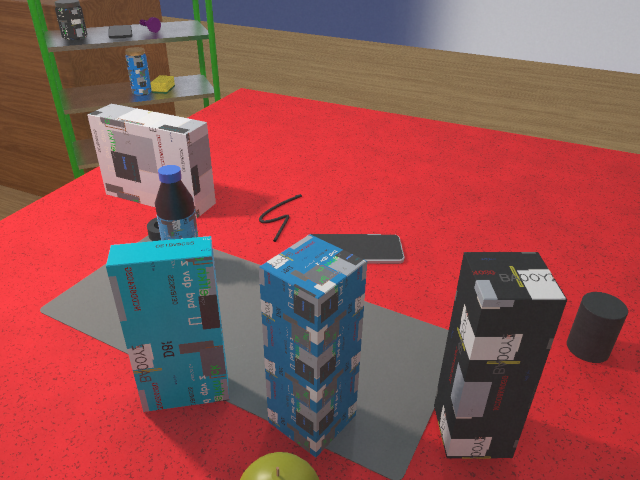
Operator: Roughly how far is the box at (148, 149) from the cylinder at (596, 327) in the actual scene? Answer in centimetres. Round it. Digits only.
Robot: 71
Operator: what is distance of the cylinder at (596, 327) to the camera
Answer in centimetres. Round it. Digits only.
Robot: 64
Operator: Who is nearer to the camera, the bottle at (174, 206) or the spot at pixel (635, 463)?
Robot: spot at pixel (635, 463)
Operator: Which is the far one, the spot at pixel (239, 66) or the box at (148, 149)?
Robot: spot at pixel (239, 66)
